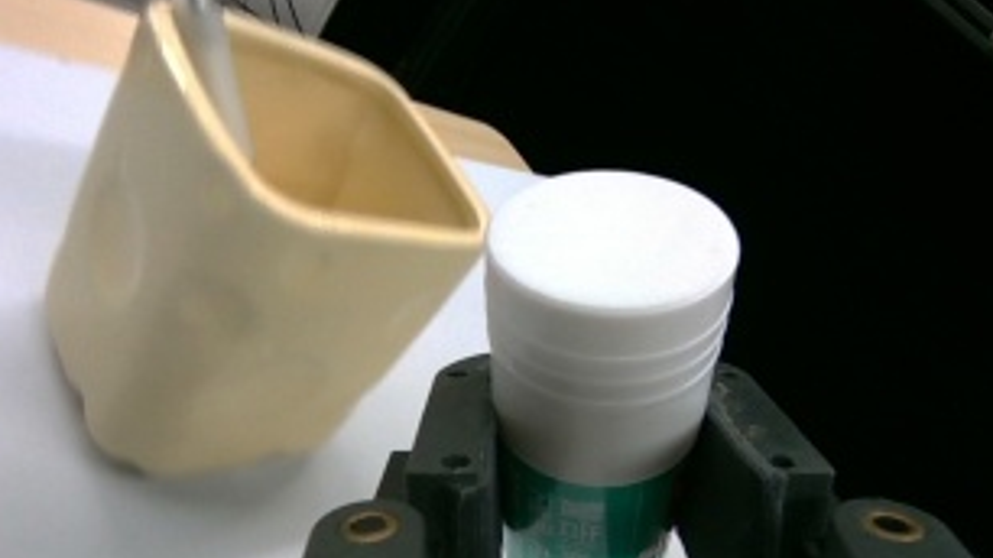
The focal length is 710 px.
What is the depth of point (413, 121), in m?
0.224
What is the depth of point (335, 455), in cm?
26.4
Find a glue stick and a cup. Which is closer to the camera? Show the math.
Glue stick: pixel (611, 244), depth ≈ 7.7 cm
Cup: pixel (257, 274), depth ≈ 15.8 cm
Depths: 7.7 < 15.8
Answer: glue stick
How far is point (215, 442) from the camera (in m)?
0.205
